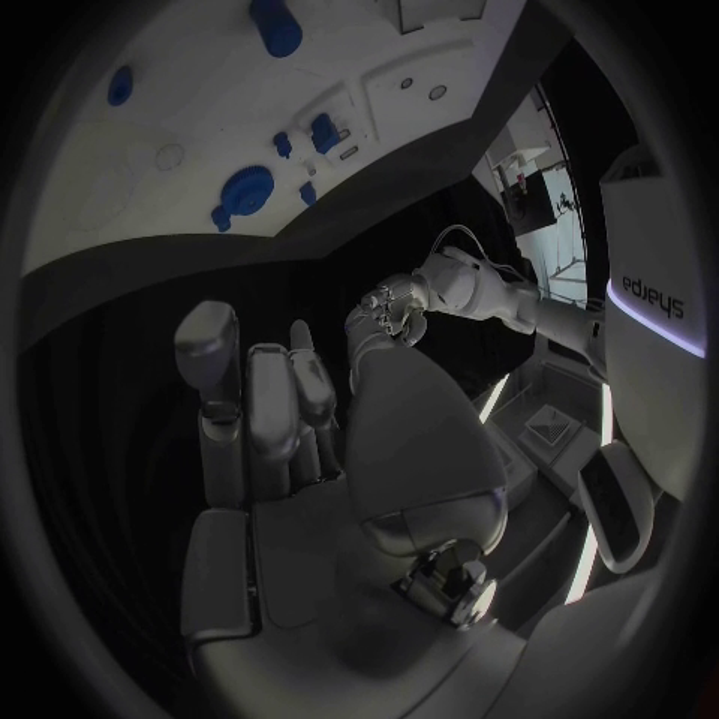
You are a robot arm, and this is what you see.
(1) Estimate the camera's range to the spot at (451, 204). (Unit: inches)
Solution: 43.2 in
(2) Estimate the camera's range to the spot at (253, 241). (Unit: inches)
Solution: 12.7 in
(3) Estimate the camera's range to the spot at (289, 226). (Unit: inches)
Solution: 14.0 in
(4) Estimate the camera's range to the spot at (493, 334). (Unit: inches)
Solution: 50.7 in
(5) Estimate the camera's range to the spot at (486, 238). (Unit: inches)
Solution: 45.9 in
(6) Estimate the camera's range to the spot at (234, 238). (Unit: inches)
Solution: 10.5 in
